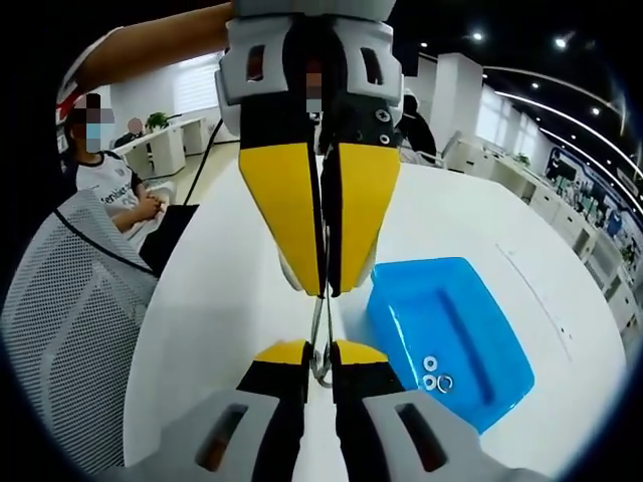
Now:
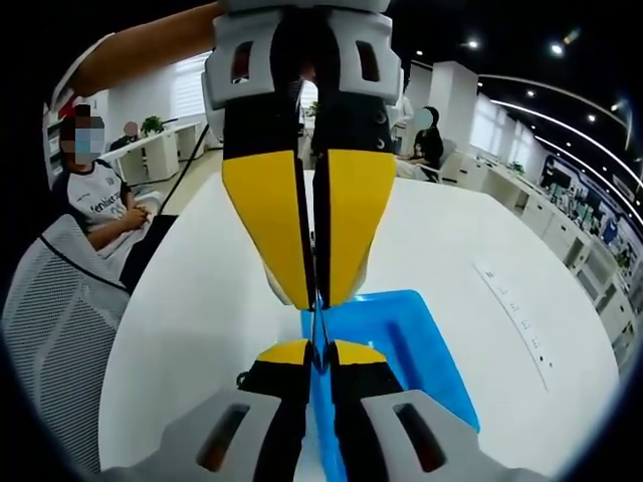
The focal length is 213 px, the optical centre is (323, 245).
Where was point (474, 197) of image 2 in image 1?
[485, 184]
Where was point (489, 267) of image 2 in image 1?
[510, 247]
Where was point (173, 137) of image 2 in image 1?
[178, 132]
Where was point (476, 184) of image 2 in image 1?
[484, 175]
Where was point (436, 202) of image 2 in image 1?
[454, 188]
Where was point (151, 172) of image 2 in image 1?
[156, 167]
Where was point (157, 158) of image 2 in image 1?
[162, 153]
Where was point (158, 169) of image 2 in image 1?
[164, 164]
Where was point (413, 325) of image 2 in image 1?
[462, 291]
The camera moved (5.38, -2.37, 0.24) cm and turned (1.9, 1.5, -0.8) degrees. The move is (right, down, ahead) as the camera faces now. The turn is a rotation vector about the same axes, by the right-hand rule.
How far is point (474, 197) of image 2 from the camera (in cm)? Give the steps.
Same point in image 1: (485, 184)
Lens distortion: too large to triangulate
Estimated depth ≈ 68.7 cm
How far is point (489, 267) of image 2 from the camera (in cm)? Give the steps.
Same point in image 1: (510, 247)
Lens distortion: too large to triangulate
Estimated depth ≈ 32.9 cm
